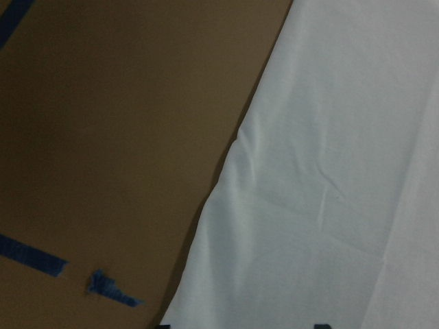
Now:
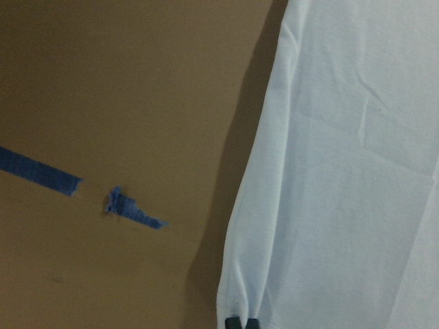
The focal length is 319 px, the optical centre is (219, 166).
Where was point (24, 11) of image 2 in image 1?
[26, 111]
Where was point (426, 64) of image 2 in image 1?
[380, 157]
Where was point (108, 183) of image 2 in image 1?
[91, 265]
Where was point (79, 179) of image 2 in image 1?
[65, 262]
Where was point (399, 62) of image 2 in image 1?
[356, 154]
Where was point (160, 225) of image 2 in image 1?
[136, 303]
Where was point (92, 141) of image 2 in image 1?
[79, 227]
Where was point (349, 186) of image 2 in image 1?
[307, 266]
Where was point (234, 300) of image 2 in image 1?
out of view
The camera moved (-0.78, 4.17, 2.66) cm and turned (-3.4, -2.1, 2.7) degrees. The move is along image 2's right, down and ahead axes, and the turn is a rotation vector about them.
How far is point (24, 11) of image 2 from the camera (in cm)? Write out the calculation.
In image 1: (26, 111)
Lens distortion: small
With the camera's turn undone = (26, 111) rotated by (3.4, 2.1, -2.7) degrees = (37, 102)
Parallax in y = 102 − 11 = 91 px
Pixels from centre = 102 − 166 = -64 px
Depth = (focal length × move down − pixels from centre × move ahead) / parallax = (319 × 4.17 − (-64) × 2.66) / 91 = (1330.23 − (-170.24)) / 91 = 1500.47 / 91 = 16.5 cm
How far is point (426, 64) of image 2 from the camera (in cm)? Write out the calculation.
In image 1: (380, 157)
Lens distortion: small
With the camera's turn undone = (380, 157) rotated by (3.4, 2.1, -2.7) degrees = (395, 130)
Parallax in y = 130 − 64 = 66 px
Pixels from centre = 130 − 166 = -36 px
Depth = (focal length × move down − pixels from centre × move ahead) / parallax = (319 × 4.17 − (-36) × 2.66) / 66 = (1330.23 − (-95.76)) / 66 = 1425.99 / 66 = 21.6 cm
